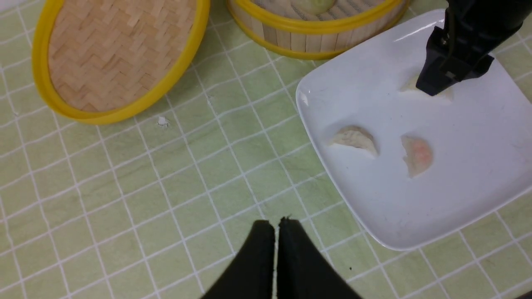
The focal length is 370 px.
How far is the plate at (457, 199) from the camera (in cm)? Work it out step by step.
Actual size ≈ 23.9 cm
Opposite edges: (375, 37), (474, 221)
Size in the image = sqrt((474 - 375)^2 + (221 - 37)^2) = 209 px
Distance from the camera = focal length * actual size / size in the image = 370 * 23.9 / 209 = 42.3 cm
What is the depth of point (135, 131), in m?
0.474
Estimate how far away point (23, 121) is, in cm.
49.0
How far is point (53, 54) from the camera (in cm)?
50.4
